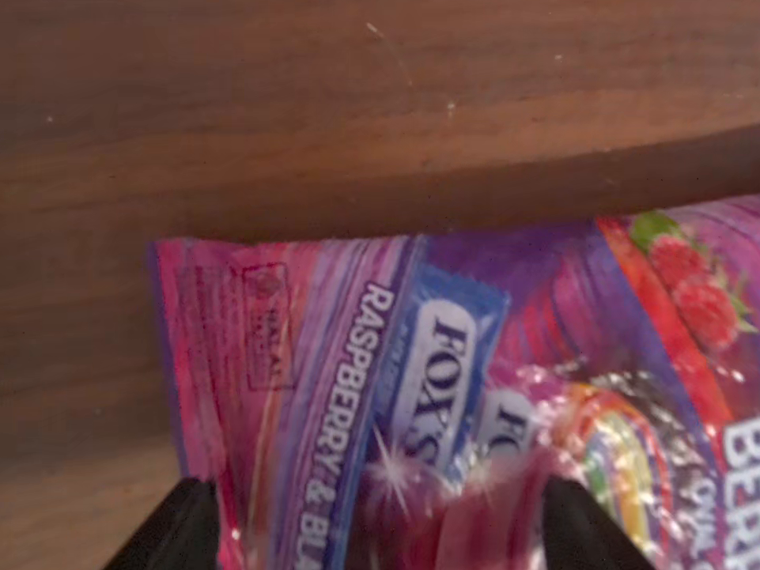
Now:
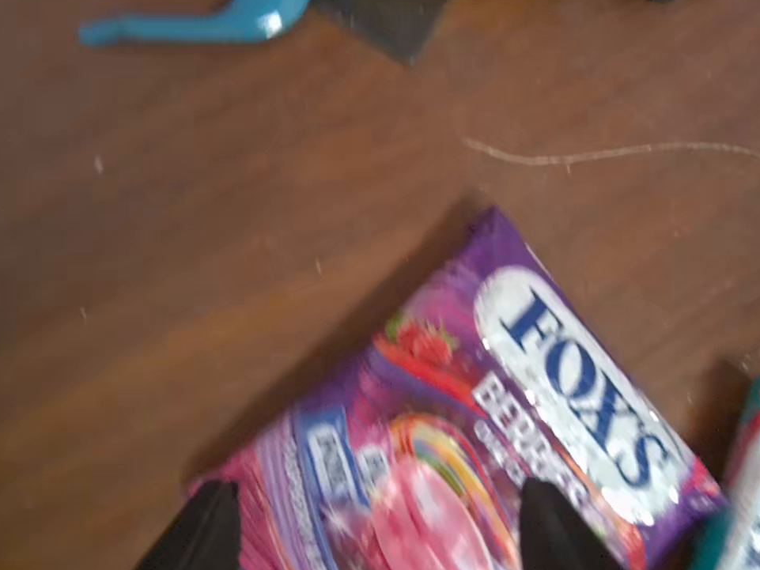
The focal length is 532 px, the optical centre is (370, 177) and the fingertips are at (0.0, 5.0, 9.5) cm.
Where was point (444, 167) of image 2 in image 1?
[731, 4]
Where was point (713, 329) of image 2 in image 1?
out of view
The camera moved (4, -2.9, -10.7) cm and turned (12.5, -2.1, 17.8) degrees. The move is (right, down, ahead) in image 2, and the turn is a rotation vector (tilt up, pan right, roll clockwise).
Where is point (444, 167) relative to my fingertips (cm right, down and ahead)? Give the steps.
Same point in image 1: (731, 4)
Lens distortion: small
Without the rotation = (731, 4) rotated by (-12.5, 2.1, -17.8) degrees = (684, 23)
Disparity in x = 684 − 444 = 240 px
Pixels from centre = 684 − 370 = 314 px
Depth = (focal length × move right − pixels from centre × move ahead) / disparity = (532 × 4 − 314 × (-10.7)) / 240 = (2128 − (-3359.8)) / 240 = 5487.8 / 240 = 22.9 cm
Right of the camera = (x − centre x) × depth / focal length = (444 − 370) × 22.9 / 532 = 3.2 cm
Down from the camera = (y − centre y) × depth / focal length = (167 − 177) × 22.9 / 532 = -0.4 cm
Offset = (right, down, depth) − fingertips = (3.2, -0.4, 22.9) − (0.0, 5.0, 9.5) = (3.2, -5.4, 13.4) cm
Is that point where the fingertips would close? no
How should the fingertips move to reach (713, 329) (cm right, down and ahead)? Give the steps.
Same point in image 1: out of view, so can't triangulate
Depth by eye ≈ 23.0 cm
Right of the camera ≈ 14.8 cm
Down from the camera ≈ 6.1 cm
Offset = (right, down, depth) − fingertips = (14.8, 6.1, 23.0) − (0.0, 5.0, 9.5) = (14.8, 1.1, 13.5) cm
Is that point where the fingertips would close? no
